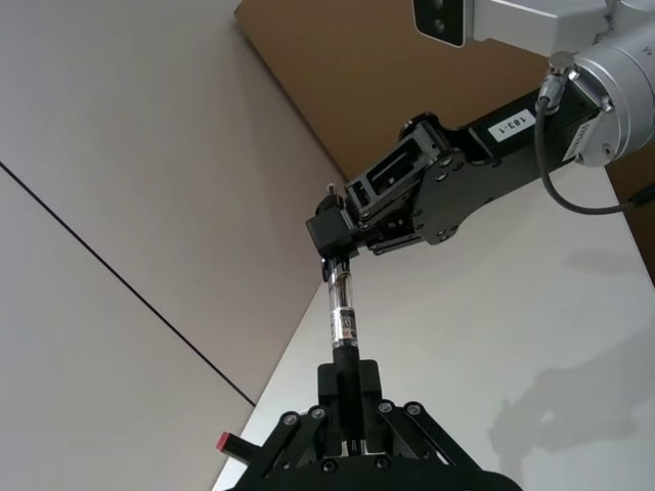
less depth (the point at <481, 94> vs the point at <634, 314>):
The point at <634, 314>
farthest of the point at <652, 297> and the point at <615, 235>:
The point at <615, 235>
straight-line distance the point at <634, 314> to the point at <56, 467>:
0.583 m
distant one of the point at <115, 352>, the point at <56, 467>:
The point at <115, 352>
lens-to-point at <312, 302> distance:
0.765 m
